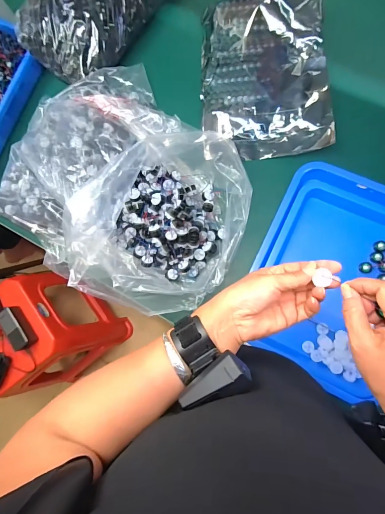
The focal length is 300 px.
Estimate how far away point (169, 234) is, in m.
0.46
